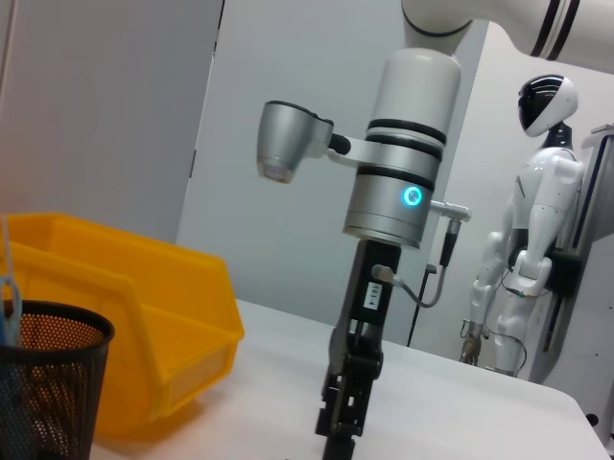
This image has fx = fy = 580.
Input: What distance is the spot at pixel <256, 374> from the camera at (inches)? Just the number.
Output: 23.6
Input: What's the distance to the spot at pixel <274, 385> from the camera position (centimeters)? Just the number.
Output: 57.7
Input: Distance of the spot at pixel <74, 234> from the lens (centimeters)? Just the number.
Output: 55.7
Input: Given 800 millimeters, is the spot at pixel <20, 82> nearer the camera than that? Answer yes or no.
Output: yes
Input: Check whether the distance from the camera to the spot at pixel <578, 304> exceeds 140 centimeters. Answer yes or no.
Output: yes
